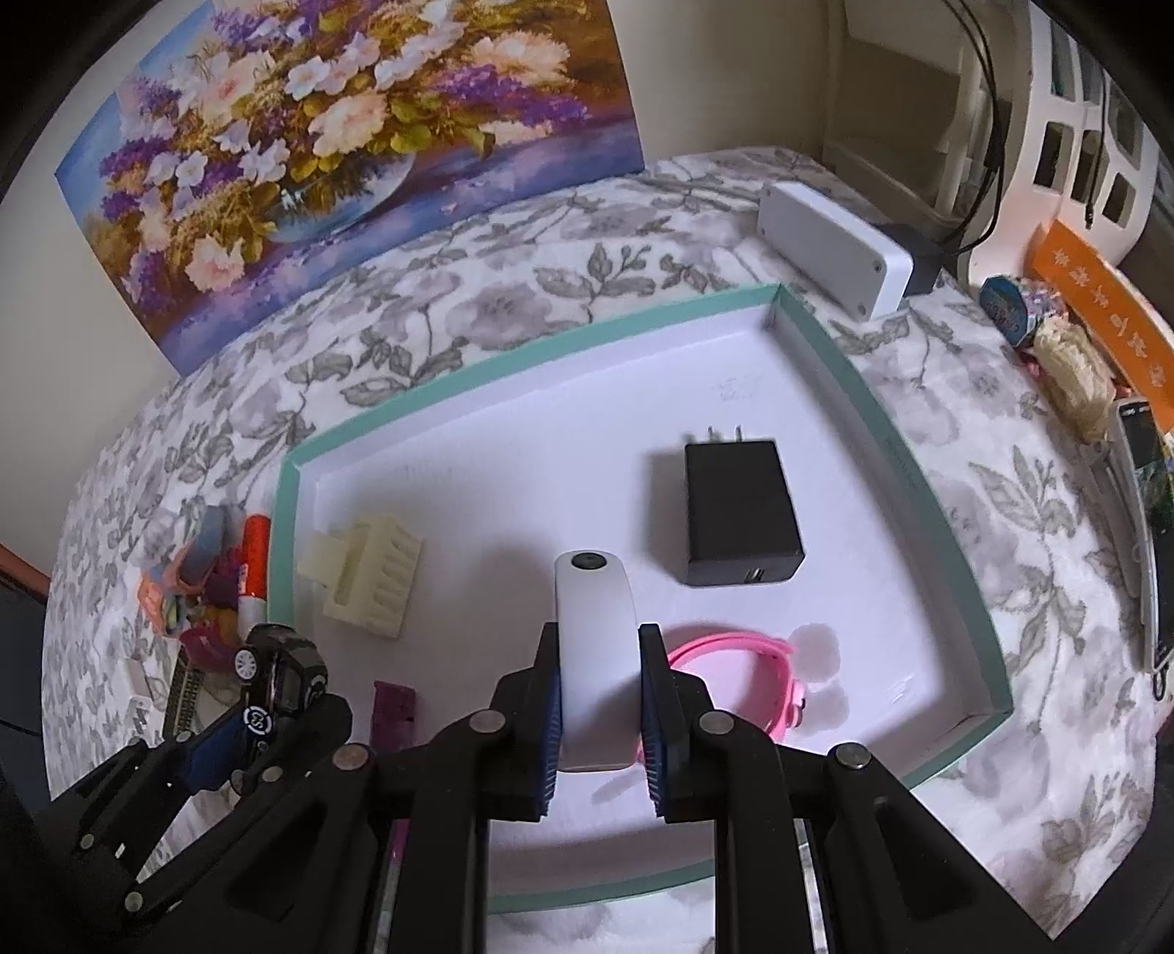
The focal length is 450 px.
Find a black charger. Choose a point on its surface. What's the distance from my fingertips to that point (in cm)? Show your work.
Where the fingertips would meet: pixel (599, 641), depth ≈ 12.9 cm
Black charger: pixel (743, 531), depth ≈ 15.1 cm
Forward = object depth - fingertip depth = 15.1 - 12.9 = 2.2 cm
Right of the fingertips ≈ 5.0 cm
Down from the fingertips ≈ -3.1 cm
Straight-line distance = √(forward² + right² + down²) = √(2.2² + 5.0² + (-3.1)²) = 6.3 cm
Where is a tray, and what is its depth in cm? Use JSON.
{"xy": [552, 445], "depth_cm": 21.4}
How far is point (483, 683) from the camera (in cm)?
17.2
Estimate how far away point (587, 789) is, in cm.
14.9
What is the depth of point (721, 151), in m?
0.345
